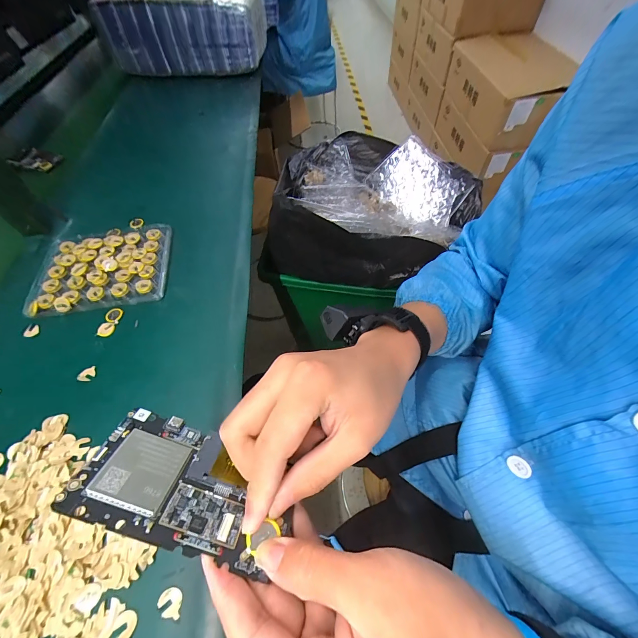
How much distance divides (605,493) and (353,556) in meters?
0.17

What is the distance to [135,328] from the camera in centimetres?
36.6

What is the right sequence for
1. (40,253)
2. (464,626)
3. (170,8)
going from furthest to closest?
(170,8) > (40,253) > (464,626)

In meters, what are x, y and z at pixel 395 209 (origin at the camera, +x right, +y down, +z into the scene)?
(0.183, -0.261, 0.699)

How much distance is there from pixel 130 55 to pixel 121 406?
31.64 inches

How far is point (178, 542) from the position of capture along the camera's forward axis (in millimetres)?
156

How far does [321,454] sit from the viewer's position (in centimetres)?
18.0

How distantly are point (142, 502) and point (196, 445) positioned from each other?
40 mm

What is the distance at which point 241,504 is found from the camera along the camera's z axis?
0.18 m

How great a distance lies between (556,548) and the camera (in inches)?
9.64

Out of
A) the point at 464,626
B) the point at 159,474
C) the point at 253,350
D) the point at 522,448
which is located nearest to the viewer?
the point at 464,626

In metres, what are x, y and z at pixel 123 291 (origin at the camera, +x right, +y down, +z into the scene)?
(-0.257, -0.035, 0.382)

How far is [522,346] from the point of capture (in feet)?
0.91

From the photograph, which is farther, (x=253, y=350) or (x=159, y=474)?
(x=253, y=350)

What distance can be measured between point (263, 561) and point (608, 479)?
0.22 metres

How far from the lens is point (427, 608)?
13.8 cm

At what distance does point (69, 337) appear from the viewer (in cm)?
36.2

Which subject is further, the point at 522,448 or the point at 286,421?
the point at 522,448

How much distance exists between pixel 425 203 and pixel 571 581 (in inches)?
26.59

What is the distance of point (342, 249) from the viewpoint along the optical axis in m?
0.48

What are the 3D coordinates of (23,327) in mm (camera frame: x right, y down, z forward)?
(-378, 11, 373)

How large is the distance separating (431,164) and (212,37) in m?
0.56

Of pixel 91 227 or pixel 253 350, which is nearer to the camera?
pixel 91 227
